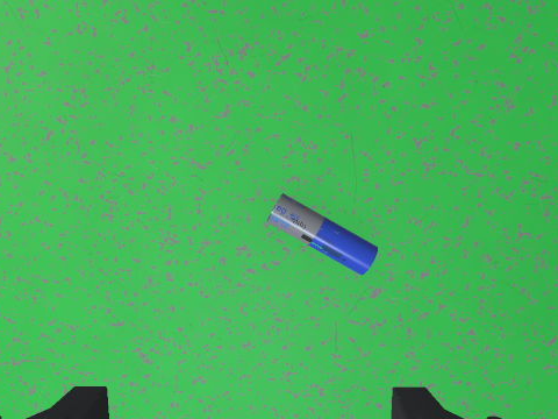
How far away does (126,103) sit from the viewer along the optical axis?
12.40 inches

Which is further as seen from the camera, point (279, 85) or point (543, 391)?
point (543, 391)

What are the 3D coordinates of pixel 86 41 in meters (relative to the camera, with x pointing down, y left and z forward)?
(-0.106, 0.121, 0.309)

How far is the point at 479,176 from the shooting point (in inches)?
12.14

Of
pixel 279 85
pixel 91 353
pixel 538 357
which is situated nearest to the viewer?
pixel 279 85

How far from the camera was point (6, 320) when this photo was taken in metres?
0.351

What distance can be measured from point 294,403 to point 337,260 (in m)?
0.116

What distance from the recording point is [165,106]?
0.314 m

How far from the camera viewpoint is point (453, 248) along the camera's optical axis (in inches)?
12.54

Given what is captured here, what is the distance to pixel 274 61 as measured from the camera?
304 mm

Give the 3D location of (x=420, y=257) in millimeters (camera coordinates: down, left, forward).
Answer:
(32, -93, 321)

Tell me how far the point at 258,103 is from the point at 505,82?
5.95 inches

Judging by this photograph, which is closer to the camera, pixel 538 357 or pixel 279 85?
pixel 279 85

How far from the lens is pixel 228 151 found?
316mm

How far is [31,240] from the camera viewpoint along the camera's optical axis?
0.337 meters

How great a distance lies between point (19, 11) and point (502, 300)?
362 mm

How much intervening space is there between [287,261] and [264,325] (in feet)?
0.160
